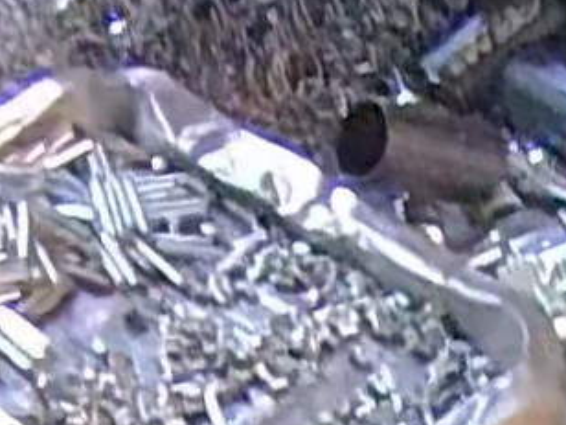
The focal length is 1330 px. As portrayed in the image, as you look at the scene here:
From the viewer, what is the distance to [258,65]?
0.60 m

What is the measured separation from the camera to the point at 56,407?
0.45 metres

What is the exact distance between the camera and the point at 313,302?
50.4cm

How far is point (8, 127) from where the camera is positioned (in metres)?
0.56

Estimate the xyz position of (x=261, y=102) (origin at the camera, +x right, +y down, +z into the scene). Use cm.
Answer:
(-0.9, -4.8, 58.3)

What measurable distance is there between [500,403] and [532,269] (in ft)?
0.30

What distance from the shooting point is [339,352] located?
48.0 centimetres

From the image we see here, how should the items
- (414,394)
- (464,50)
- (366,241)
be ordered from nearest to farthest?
(414,394)
(366,241)
(464,50)

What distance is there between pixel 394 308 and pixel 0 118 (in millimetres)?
193

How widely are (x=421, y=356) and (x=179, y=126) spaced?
15.6cm

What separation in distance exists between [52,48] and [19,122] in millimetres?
51

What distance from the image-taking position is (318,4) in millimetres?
612

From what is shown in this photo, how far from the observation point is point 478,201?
0.54 metres

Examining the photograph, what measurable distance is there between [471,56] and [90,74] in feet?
0.56

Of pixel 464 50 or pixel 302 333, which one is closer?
pixel 302 333

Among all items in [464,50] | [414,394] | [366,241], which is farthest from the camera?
[464,50]

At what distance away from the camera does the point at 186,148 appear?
566 mm

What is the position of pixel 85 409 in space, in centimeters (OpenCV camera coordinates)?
(-6.8, 6.8, 45.5)

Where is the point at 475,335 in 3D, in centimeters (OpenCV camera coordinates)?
(6.8, 4.4, 48.1)

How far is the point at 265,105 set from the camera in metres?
0.58

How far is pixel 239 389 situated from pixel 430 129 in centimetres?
13.8
